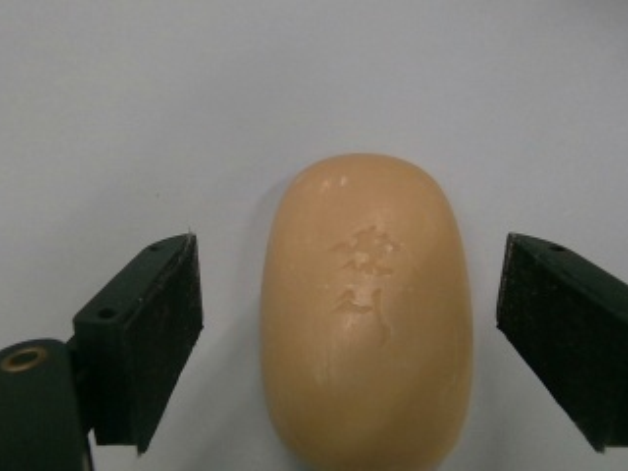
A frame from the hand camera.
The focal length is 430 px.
Operator: ok so the surface at <156, 48> and the surface at <356, 362>, which one is further away from the camera in this shot
Robot: The surface at <156, 48> lies farther out.
Operator: Give me the direct distance from the surface at <209, 362> to the surface at <356, 362>. A rough figure will do.
Robot: About 49mm, straight-line.
Operator: which one closer to camera, the surface at <0, 379> or the surface at <110, 256>?
Robot: The surface at <0, 379> is nearer the lens.
Operator: Is the surface at <511, 415> or is the surface at <456, 116> the farther one from the camera?
Robot: That's the surface at <456, 116>.
Operator: What's the camera depth reading for the surface at <209, 362>? A rough figure will do.
Robot: 128mm or so.
